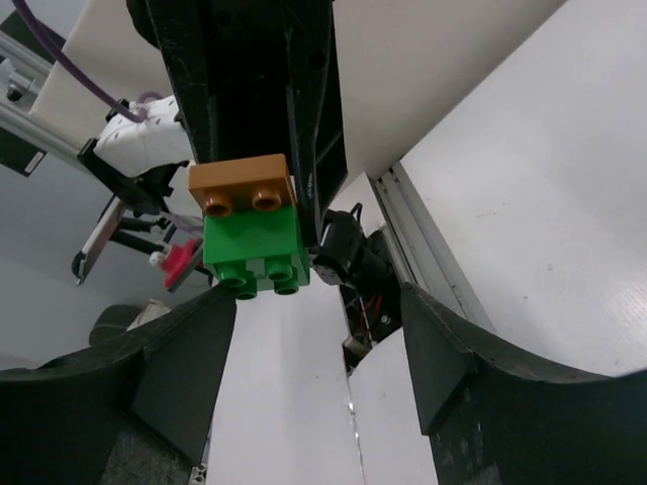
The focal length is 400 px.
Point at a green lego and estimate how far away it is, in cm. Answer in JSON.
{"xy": [255, 252], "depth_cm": 12.8}
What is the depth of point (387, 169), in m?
0.826
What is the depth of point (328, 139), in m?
0.197
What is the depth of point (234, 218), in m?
0.135
